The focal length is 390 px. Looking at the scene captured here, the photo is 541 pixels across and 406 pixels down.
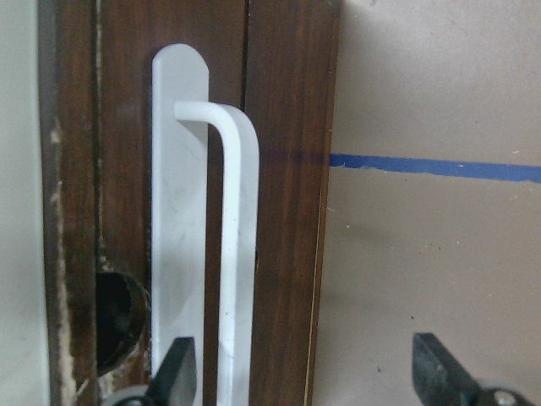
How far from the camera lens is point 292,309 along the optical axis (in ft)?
0.884

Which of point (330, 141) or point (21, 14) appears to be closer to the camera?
point (21, 14)

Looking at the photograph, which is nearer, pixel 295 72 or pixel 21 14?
pixel 21 14

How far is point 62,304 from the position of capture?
124 millimetres

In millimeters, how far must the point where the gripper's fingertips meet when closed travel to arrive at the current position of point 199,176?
81

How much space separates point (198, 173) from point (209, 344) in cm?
8.3

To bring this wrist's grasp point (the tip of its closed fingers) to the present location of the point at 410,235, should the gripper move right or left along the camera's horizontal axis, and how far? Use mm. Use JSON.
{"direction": "right", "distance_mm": 83}

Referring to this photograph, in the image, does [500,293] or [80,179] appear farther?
[500,293]

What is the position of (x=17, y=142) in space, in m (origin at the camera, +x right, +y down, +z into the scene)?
(-0.073, -0.018, 0.113)

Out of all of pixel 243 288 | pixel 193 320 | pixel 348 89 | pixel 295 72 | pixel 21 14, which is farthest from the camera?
pixel 348 89

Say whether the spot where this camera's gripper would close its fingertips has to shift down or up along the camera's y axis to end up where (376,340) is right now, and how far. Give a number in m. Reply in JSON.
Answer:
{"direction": "down", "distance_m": 0.043}

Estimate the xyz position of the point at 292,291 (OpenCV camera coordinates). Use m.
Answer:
(0.014, 0.059, 0.266)

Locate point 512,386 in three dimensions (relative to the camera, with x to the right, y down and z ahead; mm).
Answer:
(151, 114, 245)

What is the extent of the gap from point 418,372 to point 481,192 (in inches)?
5.74

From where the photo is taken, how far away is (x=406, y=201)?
27.0 cm

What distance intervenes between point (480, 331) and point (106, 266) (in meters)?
0.232

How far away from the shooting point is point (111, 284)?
5.46 inches

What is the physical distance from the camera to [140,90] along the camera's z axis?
0.138m

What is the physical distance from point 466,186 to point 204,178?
0.174 meters

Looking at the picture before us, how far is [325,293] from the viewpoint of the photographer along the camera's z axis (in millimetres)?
309

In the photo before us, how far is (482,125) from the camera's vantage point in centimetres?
24.2

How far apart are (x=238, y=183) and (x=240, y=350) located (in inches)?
2.54

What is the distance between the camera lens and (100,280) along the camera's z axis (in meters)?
0.135

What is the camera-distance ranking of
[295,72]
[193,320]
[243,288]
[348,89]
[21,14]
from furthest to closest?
1. [348,89]
2. [295,72]
3. [193,320]
4. [243,288]
5. [21,14]

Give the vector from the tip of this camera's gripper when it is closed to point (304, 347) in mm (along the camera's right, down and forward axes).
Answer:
(13, 50, 135)

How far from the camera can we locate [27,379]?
0.124m

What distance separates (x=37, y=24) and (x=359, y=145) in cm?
21.6
